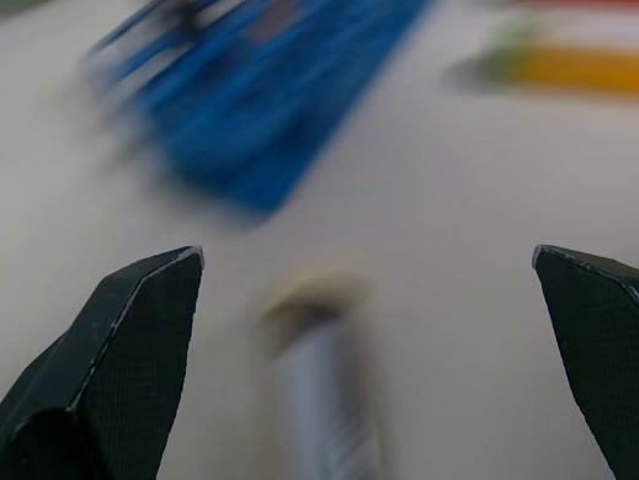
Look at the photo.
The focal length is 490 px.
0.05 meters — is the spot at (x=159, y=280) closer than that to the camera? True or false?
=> False.
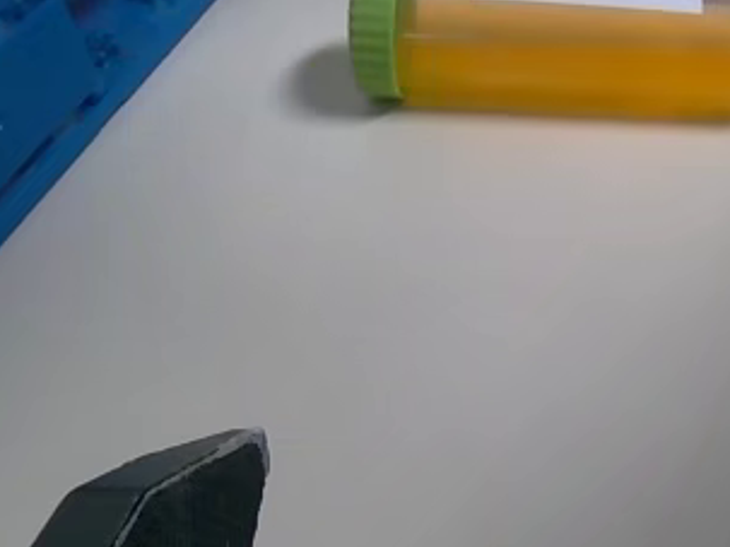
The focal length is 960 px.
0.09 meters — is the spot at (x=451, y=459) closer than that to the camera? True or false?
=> False.
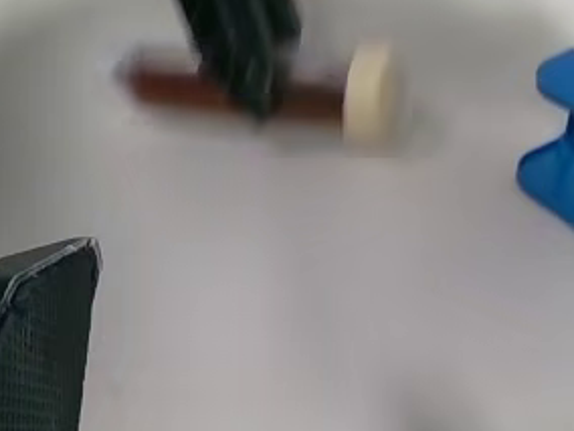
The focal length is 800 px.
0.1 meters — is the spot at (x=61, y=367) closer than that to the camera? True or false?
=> True.
